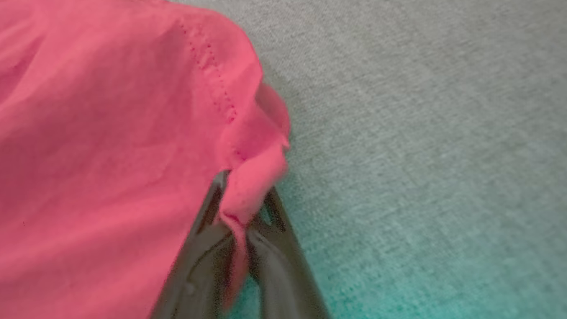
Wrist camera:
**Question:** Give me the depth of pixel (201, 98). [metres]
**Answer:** 0.113 m

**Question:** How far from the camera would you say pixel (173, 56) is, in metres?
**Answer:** 0.115 m

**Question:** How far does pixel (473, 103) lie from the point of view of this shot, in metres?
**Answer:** 0.116 m

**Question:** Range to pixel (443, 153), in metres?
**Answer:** 0.106 m

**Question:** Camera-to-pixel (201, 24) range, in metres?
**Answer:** 0.119 m

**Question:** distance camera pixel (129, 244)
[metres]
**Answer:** 0.095 m

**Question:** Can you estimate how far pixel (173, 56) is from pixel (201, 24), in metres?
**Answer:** 0.015 m

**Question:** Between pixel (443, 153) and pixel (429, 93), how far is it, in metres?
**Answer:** 0.023 m

